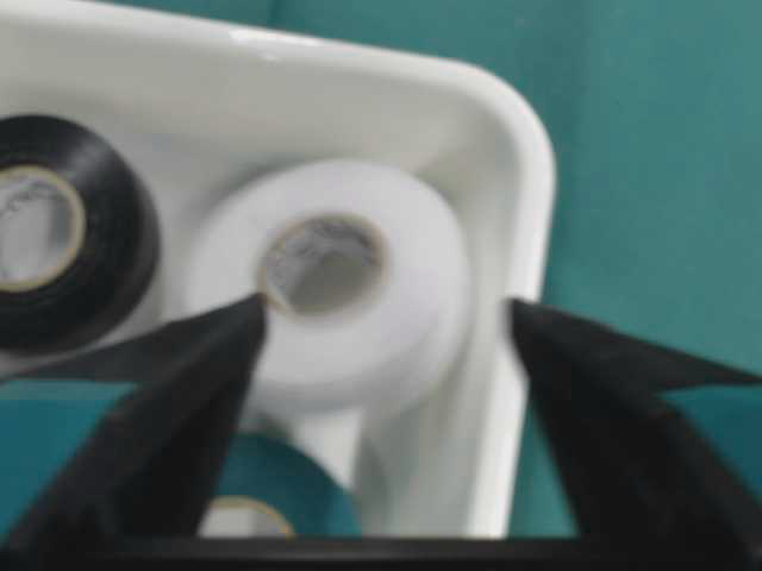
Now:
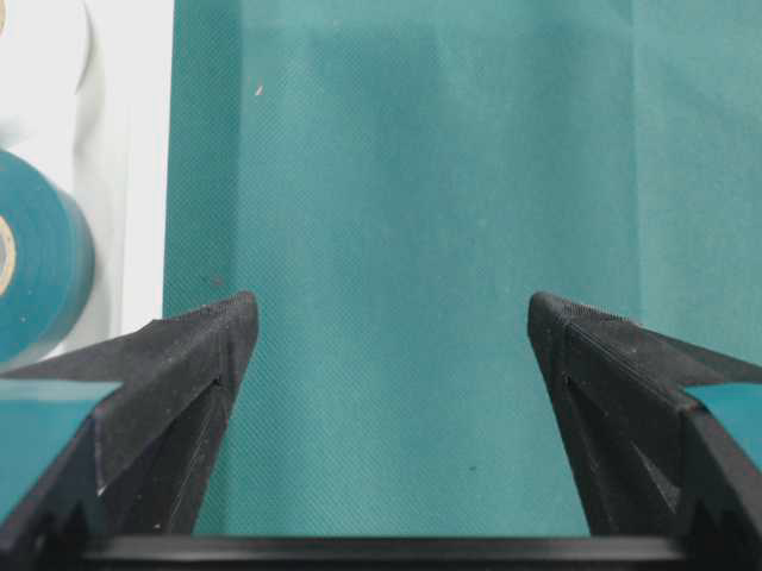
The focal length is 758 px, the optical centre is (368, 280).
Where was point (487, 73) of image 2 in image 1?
out of view
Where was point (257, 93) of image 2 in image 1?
hidden
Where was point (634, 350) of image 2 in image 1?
on the gripper
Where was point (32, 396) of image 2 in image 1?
on the gripper
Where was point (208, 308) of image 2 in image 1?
on the gripper
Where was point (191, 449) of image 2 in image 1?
on the gripper
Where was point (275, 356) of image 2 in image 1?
out of view
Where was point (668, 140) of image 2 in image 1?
out of view
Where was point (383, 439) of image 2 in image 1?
out of view
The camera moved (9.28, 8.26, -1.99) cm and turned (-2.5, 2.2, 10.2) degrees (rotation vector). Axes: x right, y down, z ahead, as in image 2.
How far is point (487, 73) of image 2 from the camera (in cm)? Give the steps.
In image 1: out of view, so can't triangulate
Depth by eye ≈ 25.7 cm
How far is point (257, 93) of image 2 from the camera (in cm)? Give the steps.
In image 1: hidden, so can't triangulate
Depth by eye ≈ 25.5 cm
